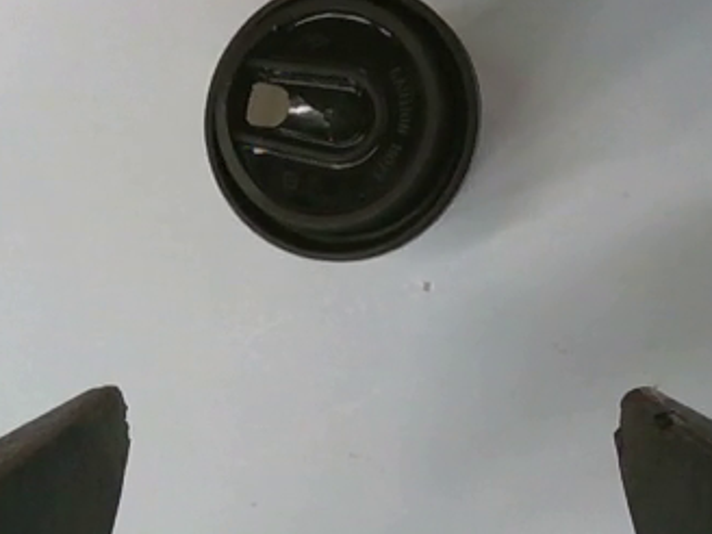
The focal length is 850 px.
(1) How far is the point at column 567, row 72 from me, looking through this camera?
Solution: ~13.6 inches
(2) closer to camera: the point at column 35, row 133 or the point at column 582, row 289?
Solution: the point at column 582, row 289
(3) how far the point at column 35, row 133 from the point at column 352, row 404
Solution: ~7.7 inches
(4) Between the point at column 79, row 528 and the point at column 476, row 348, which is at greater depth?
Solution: the point at column 476, row 348
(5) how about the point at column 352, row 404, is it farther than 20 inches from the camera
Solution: no
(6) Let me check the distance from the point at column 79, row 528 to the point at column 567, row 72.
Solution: ~11.0 inches
